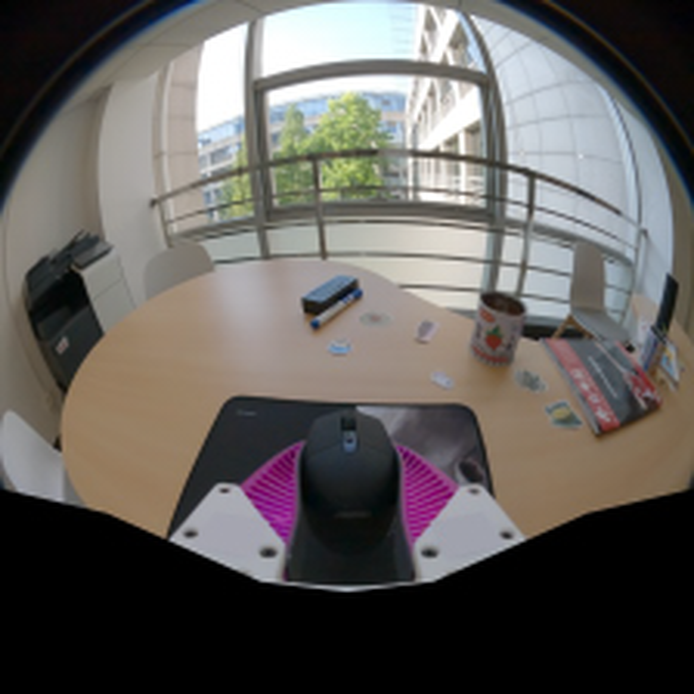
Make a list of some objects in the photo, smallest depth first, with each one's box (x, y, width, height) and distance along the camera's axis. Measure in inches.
1. small sticker: [545, 400, 37, 31]; 10.0 in
2. black mouse pad: [167, 397, 326, 139]; 10.8 in
3. strawberry mug: [471, 291, 56, 75]; 12.0 in
4. small sticker: [514, 369, 34, 24]; 12.3 in
5. small sticker: [431, 372, 24, 18]; 13.0 in
6. small sticker: [328, 341, 22, 15]; 15.6 in
7. small sticker: [415, 319, 25, 25]; 16.7 in
8. small sticker: [359, 313, 34, 15]; 18.0 in
9. blue marker: [310, 288, 52, 40]; 18.6 in
10. white chair: [146, 242, 68, 55]; 40.7 in

